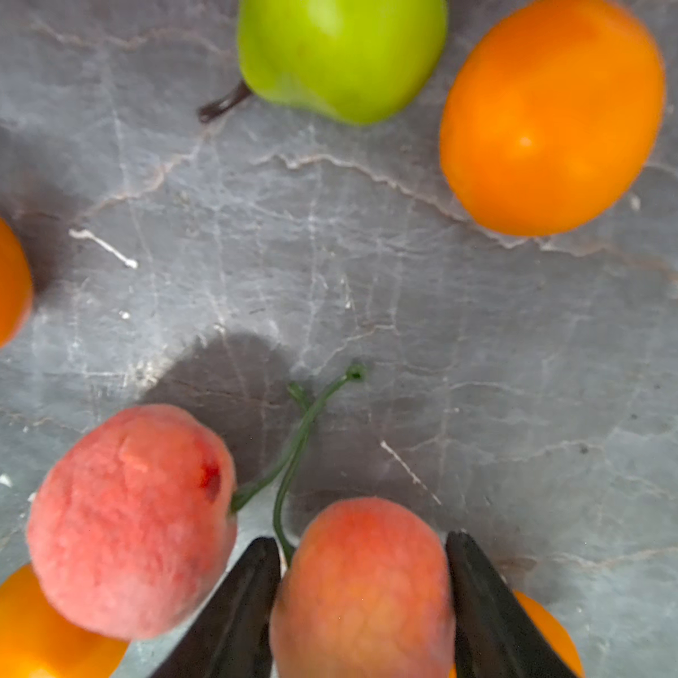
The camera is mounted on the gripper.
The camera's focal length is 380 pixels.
<question>If y coordinates were measured upward from the bottom edge of the photo, which of the peach @ 363,617 or the pear @ 340,60 would have the smaller y?</question>
<answer>The peach</answer>
<question>If you swept your eyes up from the bottom edge of the picture, which of the pear @ 340,60 or the peach @ 363,617 would you come to first?</question>
<answer>The peach</answer>
